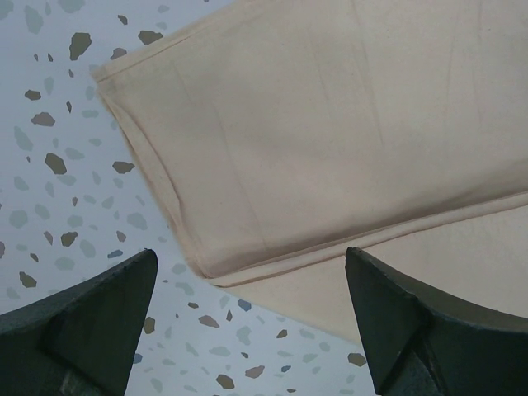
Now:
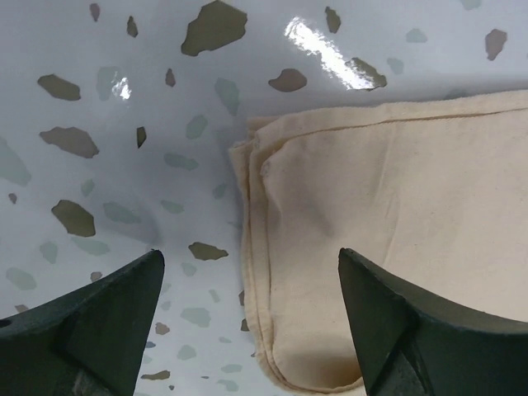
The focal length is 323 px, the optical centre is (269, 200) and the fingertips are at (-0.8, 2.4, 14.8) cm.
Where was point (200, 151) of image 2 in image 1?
[96, 104]
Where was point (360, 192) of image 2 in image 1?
[179, 98]
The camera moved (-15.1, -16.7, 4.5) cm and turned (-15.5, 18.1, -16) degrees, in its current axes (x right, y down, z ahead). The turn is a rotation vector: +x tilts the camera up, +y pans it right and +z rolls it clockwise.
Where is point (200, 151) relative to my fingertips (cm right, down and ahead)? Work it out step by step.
In image 1: (96, 104)
Lens distortion: small
With the camera's turn undone = (96, 104) rotated by (15.5, -18.1, 16) degrees = (-51, -137)
Parallax in y = -137 - 151 = -288 px
Pixels from centre = -137 - 200 = -337 px
Depth = (focal length · move down - pixels from centre · move ahead) / parallax = (323 · (-16.7) - (-337) · 4.5) / (-288) = (-5394.1 - (-1516.5)) / (-288) = -3877.6 / (-288) = 13.5 cm
Right of the camera = (x - centre x) · depth / focal length = (200 - 269) · 13.5 / 323 = -2.9 cm
Down from the camera = (y - centre y) · depth / focal length = (151 - 200) · 13.5 / 323 = -2.0 cm
Offset = (right, down, depth) - fingertips = (-2.9, -2.0, 13.5) - (-0.8, 2.4, 14.8) = (-2.1, -4.4, -1.3) cm
Is that point where the fingertips would close? no
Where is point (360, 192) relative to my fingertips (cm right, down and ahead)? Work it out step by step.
In image 1: (179, 98)
Lens distortion: small
With the camera's turn undone = (179, 98) rotated by (15.5, -18.1, 16) degrees = (88, -82)
Parallax in y = -82 - 192 = -274 px
Pixels from centre = -82 - 200 = -282 px
Depth = (focal length · move down - pixels from centre · move ahead) / parallax = (323 · (-16.7) - (-282) · 4.5) / (-274) = (-5394.1 - (-1269)) / (-274) = -4125.1 / (-274) = 15.1 cm
Right of the camera = (x - centre x) · depth / focal length = (360 - 269) · 15.1 / 323 = 4.3 cm
Down from the camera = (y - centre y) · depth / focal length = (192 - 200) · 15.1 / 323 = -0.4 cm
Offset = (right, down, depth) - fingertips = (4.3, -0.4, 15.1) - (-0.8, 2.4, 14.8) = (5.1, -2.8, 0.3) cm
Is that point where the fingertips would close? no
